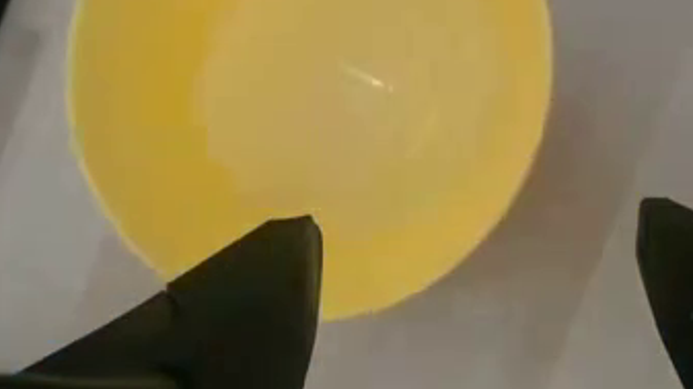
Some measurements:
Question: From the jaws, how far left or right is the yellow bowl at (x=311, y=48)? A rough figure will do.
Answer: Something like 4 centimetres left.

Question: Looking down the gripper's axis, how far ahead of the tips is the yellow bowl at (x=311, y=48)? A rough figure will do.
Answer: Looks like 10 centimetres.

